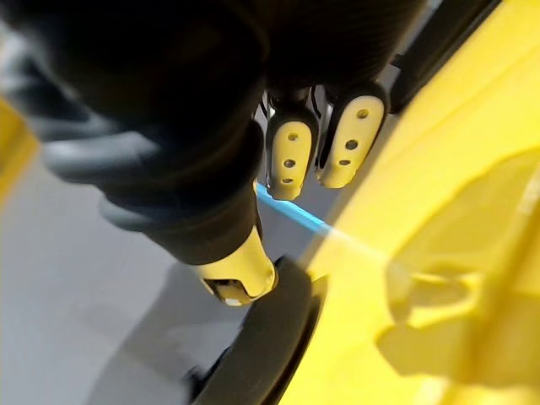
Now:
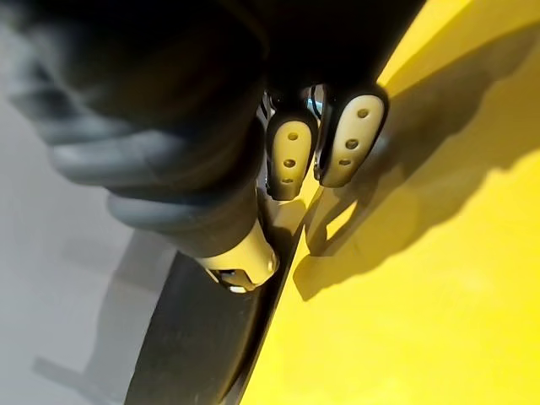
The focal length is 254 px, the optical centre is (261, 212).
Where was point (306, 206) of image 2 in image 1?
hidden
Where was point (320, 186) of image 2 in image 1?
hidden
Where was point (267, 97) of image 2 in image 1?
on the gripper
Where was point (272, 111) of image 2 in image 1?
on the gripper
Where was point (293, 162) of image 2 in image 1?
on the gripper
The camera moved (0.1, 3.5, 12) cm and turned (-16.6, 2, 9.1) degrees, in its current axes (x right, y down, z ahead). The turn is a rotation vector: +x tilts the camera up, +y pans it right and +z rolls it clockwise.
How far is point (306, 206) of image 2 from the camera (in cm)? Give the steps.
In image 1: hidden, so can't triangulate
Depth by eye: about 15.4 cm
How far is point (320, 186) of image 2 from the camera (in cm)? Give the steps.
In image 1: hidden, so can't triangulate
Depth by eye: about 15.4 cm
